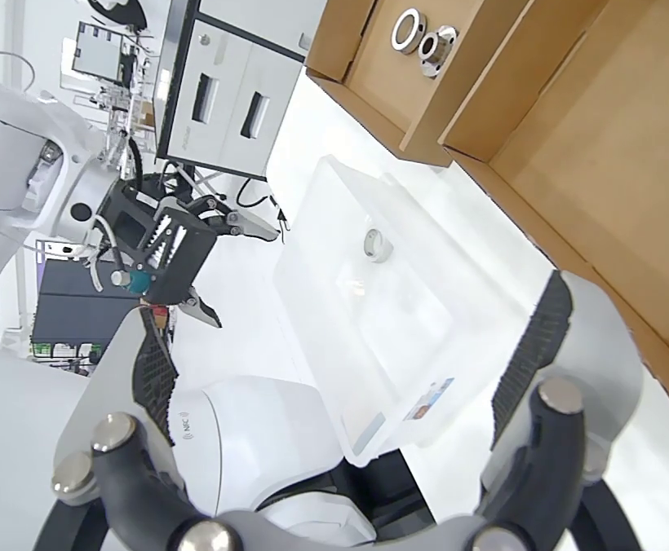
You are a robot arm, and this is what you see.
[request] is the spot at pixel (542, 156) nearer to camera compared to the spot at pixel (203, 43)
(yes/no)
[reply] yes
[request] how about the spot at pixel (652, 89), is it farther than 20 inches from the camera
(yes/no)
[reply] no
[request] Less than 1 inch from the camera: is that where the spot at pixel (117, 414) is? (yes/no)
[reply] no
[request] Which is further off, the spot at pixel (30, 30) or the spot at pixel (237, 502)? Reply in plain English.
[reply] Probably the spot at pixel (30, 30).
[request] What depth would a depth sensor at the camera report for the spot at pixel (404, 155)? Reply in plain English.
[reply] I'd estimate 15.5 inches.
[request] Say how far the spot at pixel (542, 156) is from the spot at pixel (404, 155). Reply in plain English.
[reply] About 5.2 inches, straight-line.
